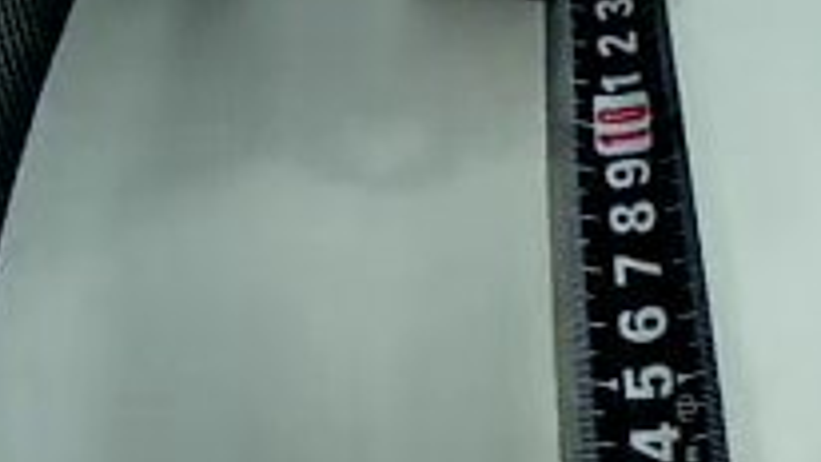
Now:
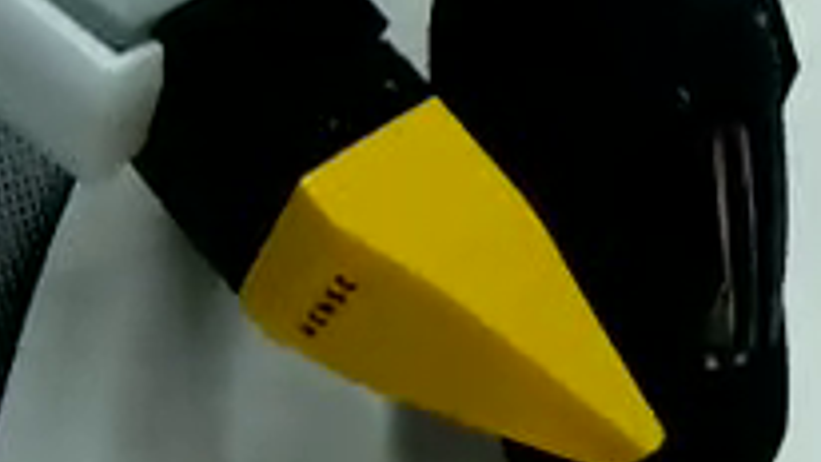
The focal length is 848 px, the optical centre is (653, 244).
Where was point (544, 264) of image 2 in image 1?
out of view
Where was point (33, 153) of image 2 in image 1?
out of view
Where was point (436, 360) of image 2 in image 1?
out of view
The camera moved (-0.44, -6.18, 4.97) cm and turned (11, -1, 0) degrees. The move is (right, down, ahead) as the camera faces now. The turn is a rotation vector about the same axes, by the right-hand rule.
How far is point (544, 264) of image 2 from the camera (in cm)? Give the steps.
In image 1: out of view, so can't triangulate
Estimated depth ~ 9.2 cm
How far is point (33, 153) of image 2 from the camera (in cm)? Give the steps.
In image 1: out of view, so can't triangulate
Estimated depth ~ 20.2 cm
